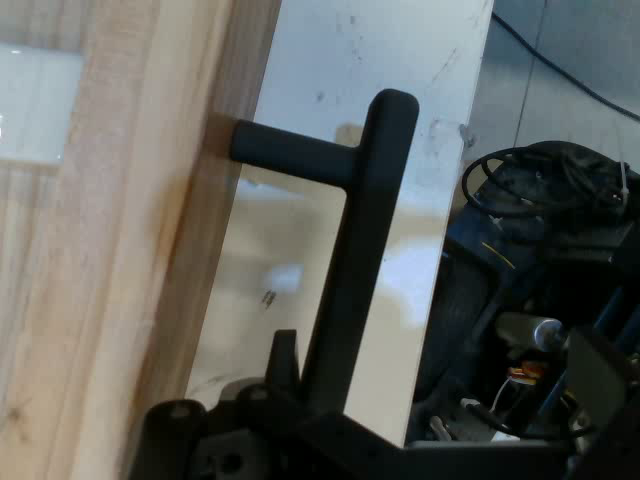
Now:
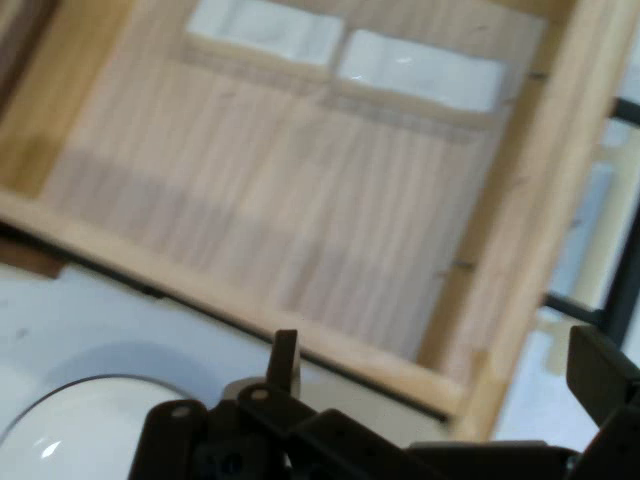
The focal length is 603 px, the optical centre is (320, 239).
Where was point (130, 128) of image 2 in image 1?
out of view
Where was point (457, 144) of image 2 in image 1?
[43, 210]
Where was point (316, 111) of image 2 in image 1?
out of view
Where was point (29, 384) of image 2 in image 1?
out of view
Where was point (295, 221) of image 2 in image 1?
out of view
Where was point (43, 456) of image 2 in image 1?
out of view
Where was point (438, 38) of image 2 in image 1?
out of view
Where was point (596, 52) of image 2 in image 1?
[130, 111]
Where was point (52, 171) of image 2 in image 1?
out of view
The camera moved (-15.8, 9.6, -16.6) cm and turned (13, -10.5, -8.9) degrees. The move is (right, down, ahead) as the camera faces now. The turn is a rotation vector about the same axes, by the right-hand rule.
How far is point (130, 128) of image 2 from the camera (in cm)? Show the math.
In image 1: out of view, so can't triangulate
Depth ~ 44.3 cm
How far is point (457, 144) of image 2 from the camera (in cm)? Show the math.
In image 1: (43, 210)
Lens distortion: small
Without the rotation = (43, 210) rotated by (-13, 10.5, 8.9) degrees = (163, 313)
Disparity in x = 163 - 457 = -294 px
Pixels from centre = 163 - 320 = -157 px
Depth = (focal length * move right - pixels from centre * move ahead) / disparity = (603 * (-15.8) - (-157) * (-16.6)) / (-294) = (-9527.4 - 2606.2) / (-294) = -12133.6 / (-294) = 41.3 cm
